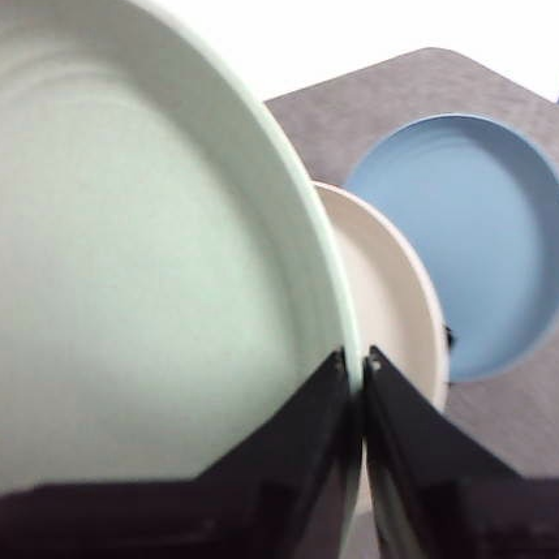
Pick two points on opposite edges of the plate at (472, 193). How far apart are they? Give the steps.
Actual span ≈ 18.4 cm
Edges: (420, 121), (540, 340)
Span in pixels = sqrt((540 - 420)^2 + (340 - 121)^2) = 250 px
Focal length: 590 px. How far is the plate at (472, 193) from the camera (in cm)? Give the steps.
Distance from the camera = focal length * actual span / span in pixels = 590 * 18.4 / 250 = 43.4 cm
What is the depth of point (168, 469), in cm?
16.6
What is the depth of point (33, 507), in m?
0.054
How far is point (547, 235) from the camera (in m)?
0.418
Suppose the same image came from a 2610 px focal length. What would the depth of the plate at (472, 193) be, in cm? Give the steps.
Distance from the camera = focal length * actual span / span in pixels = 2610 * 18.4 / 250 = 192.1 cm
